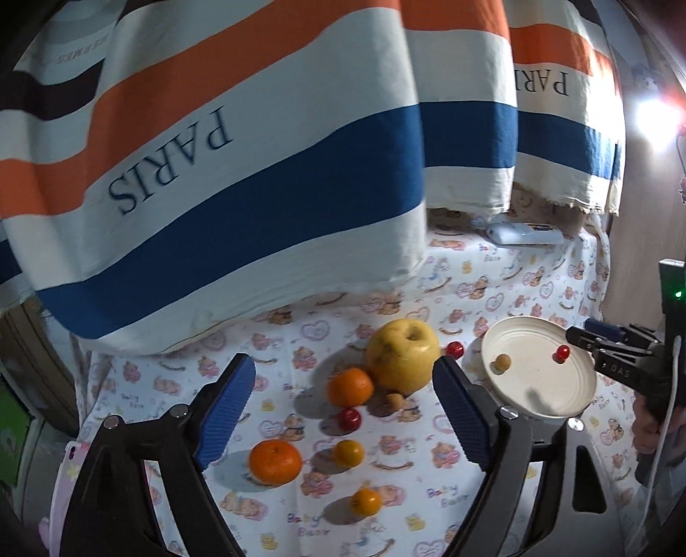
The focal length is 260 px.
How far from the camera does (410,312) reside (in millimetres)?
328

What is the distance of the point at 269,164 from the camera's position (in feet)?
0.568

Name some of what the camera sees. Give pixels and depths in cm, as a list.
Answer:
- small tan round fruit (500, 362): 28.7 cm
- striped towel (240, 163): 17.2 cm
- red cherry-like fruit (562, 352): 27.6 cm
- orange (350, 387): 26.1 cm

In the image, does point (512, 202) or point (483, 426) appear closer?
point (483, 426)

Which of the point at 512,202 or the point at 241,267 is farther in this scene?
the point at 512,202

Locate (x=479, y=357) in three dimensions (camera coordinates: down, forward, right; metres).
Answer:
(0.101, 0.327, 0.194)

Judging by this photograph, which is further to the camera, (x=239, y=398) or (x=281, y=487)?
(x=281, y=487)

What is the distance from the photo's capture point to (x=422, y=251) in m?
0.180

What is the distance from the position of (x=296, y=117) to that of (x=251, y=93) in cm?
4.4

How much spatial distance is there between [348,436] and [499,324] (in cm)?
27.0

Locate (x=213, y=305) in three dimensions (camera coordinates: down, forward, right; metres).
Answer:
(0.017, 0.212, -0.113)

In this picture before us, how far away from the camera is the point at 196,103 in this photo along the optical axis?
14.8 centimetres

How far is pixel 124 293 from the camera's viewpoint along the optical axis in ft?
0.626

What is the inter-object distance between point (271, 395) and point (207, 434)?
0.850ft

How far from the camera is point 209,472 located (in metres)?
0.201

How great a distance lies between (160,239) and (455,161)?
0.276 metres

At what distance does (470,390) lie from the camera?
7.9 centimetres

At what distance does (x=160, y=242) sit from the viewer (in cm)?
18.9
